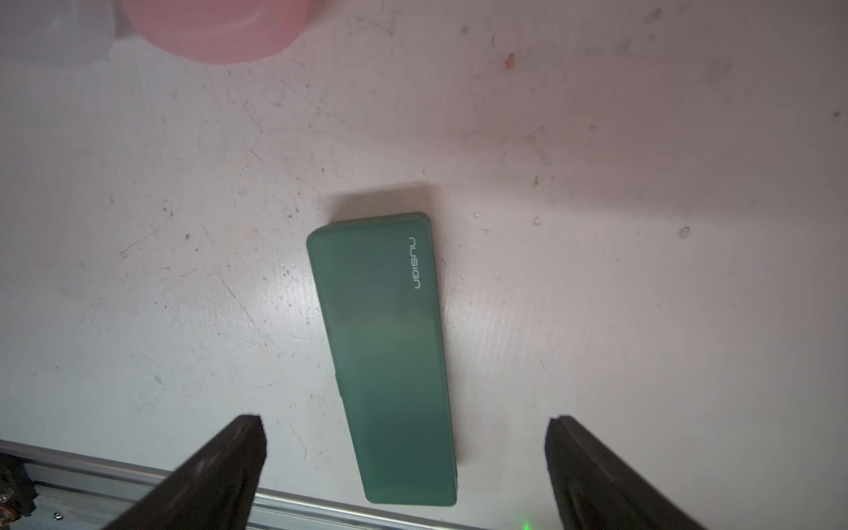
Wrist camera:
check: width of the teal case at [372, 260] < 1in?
No
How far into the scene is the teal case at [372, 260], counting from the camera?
I'd say 16.0cm.
